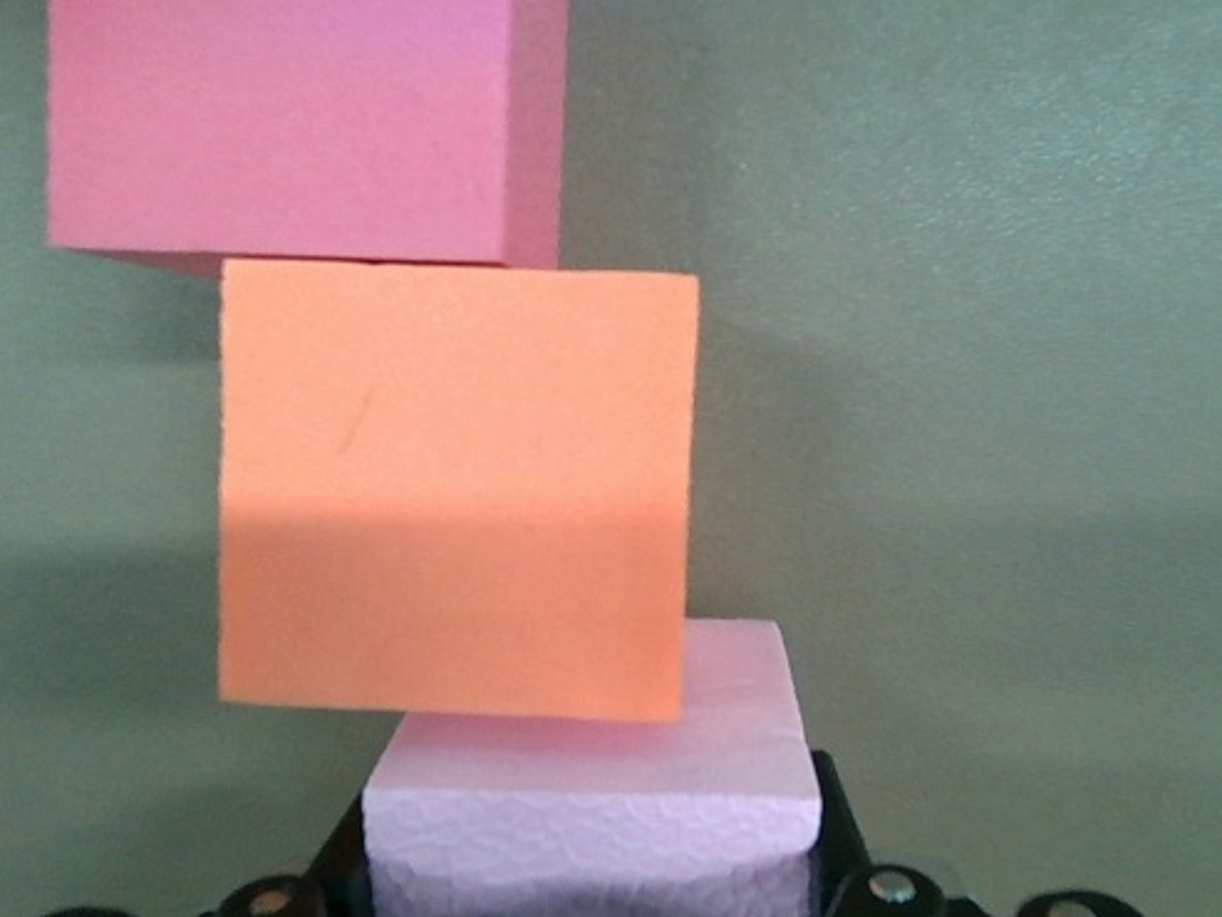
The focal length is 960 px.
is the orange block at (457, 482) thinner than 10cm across Yes.
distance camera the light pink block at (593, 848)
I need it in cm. 12
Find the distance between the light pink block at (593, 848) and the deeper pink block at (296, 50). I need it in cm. 11
